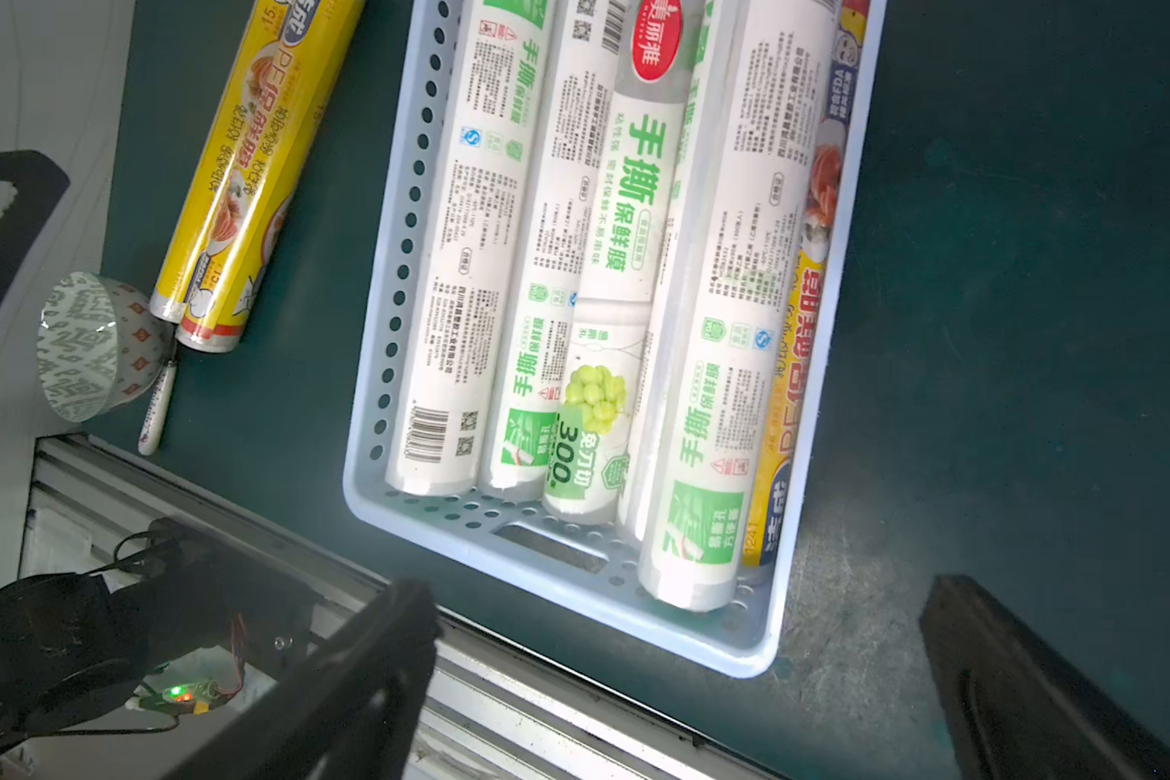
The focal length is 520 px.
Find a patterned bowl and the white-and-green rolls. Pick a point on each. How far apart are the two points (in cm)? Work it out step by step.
Patterned bowl: at (93, 346), depth: about 43.1 cm
White-and-green rolls: at (602, 200), depth: about 28.9 cm
Difference across the image: about 44.5 cm
Depth difference = 43.1 - 28.9 = 14.2 cm
Distance = sqrt(difference across the image^2 + depth difference^2) = sqrt(44.5^2 + 14.2^2) = 46.7 cm
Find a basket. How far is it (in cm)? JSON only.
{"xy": [554, 563], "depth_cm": 26.8}
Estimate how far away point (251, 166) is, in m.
0.406
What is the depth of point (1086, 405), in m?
0.258
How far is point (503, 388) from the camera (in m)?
0.306
